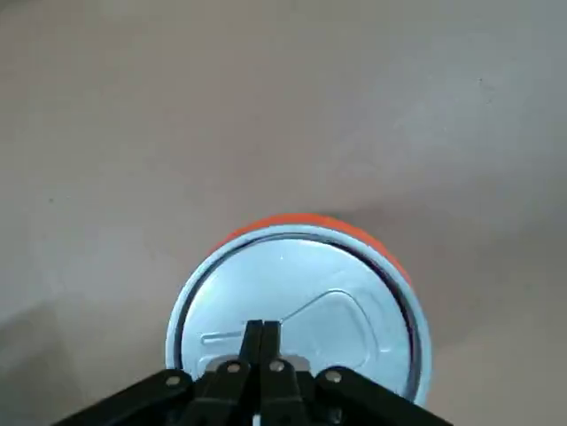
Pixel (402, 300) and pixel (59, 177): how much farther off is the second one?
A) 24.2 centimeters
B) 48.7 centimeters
A
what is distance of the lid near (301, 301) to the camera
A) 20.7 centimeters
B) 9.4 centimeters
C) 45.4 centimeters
A
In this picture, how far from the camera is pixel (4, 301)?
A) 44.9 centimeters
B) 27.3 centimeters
A
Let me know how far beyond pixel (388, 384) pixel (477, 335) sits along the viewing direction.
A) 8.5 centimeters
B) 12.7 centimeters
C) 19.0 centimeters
C
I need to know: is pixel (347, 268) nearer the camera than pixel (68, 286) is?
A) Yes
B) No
A
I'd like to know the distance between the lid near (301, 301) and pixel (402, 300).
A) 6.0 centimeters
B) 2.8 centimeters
A
